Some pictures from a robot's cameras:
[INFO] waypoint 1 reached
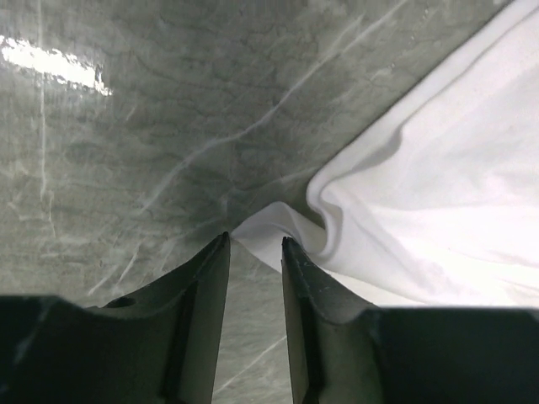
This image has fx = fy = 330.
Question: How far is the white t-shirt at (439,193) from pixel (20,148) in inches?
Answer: 6.8 inches

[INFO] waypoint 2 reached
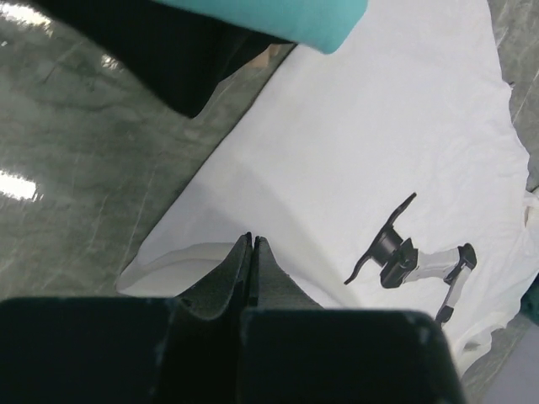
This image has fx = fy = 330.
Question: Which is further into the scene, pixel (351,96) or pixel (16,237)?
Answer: Pixel (351,96)

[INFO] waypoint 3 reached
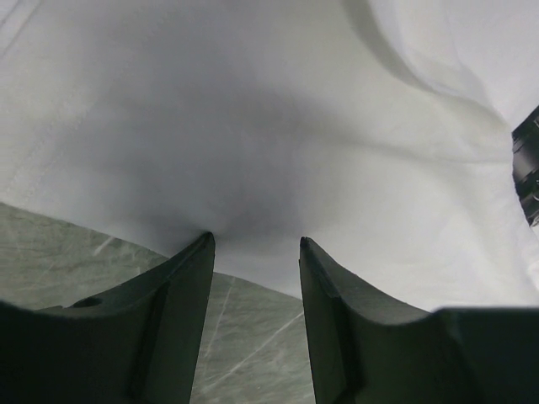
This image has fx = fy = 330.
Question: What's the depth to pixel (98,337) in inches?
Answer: 2.0 inches

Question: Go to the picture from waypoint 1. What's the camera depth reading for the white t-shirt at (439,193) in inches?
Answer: 6.2 inches

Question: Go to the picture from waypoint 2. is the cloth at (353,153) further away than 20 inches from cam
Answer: Nope

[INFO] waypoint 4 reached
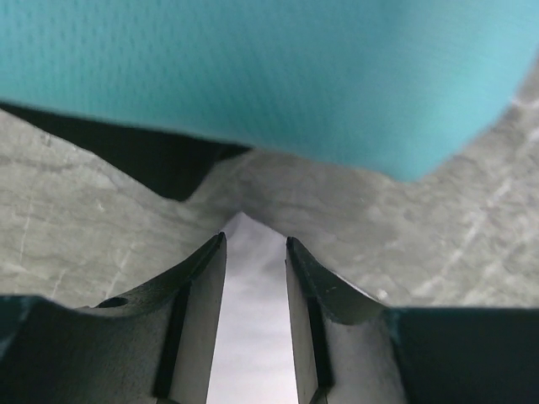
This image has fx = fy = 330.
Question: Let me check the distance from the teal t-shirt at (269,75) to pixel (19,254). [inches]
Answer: 6.1 inches

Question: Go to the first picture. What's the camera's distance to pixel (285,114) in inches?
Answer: 4.9 inches

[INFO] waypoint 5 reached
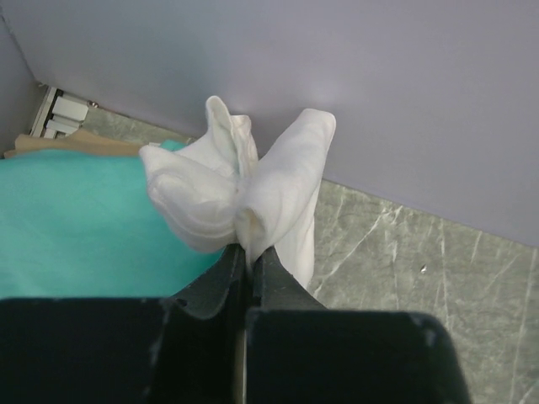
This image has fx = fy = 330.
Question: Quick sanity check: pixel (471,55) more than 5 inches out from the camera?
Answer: Yep

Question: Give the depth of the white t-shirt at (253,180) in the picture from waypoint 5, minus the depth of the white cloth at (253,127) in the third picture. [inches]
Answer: 1.6 inches

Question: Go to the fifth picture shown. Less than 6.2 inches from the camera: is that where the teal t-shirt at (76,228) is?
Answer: Nope

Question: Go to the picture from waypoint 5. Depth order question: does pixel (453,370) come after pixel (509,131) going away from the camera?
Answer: Nope

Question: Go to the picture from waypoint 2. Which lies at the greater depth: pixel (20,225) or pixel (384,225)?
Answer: Pixel (384,225)

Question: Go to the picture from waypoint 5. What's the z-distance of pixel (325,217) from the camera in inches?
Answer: 18.0 inches

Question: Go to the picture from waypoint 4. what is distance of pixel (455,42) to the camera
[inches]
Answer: 2.1 inches

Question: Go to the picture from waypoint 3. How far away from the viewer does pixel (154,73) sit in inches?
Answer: 4.0 inches

